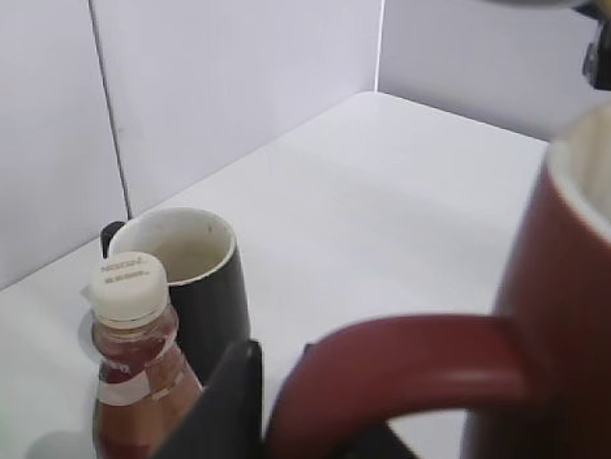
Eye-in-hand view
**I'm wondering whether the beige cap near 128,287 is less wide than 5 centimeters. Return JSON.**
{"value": true}

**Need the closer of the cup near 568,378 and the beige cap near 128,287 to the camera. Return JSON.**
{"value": "cup"}

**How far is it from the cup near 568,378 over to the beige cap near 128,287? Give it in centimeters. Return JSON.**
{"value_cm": 21.3}

